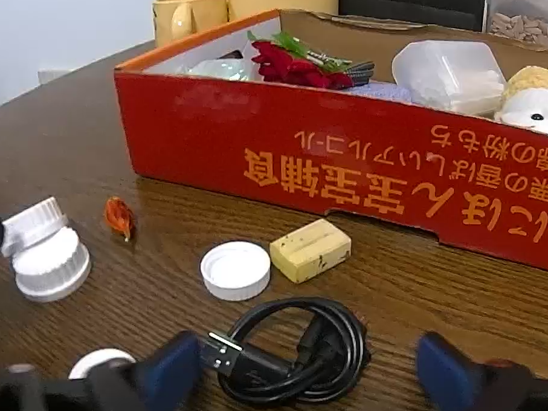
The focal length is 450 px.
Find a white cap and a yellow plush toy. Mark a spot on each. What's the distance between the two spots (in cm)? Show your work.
White cap: at (236, 271), depth ≈ 19.1 cm
Yellow plush toy: at (542, 101), depth ≈ 21.0 cm
Offset in the image plane ≈ 17.8 cm
Depth offset = 21.0 - 19.1 = 1.9 cm
Straight-line distance = √(offset in the image plane² + depth offset²) = √(17.8² + 1.9²) = 17.9 cm
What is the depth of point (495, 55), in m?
0.343
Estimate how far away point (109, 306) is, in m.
0.184
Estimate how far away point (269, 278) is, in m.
0.194
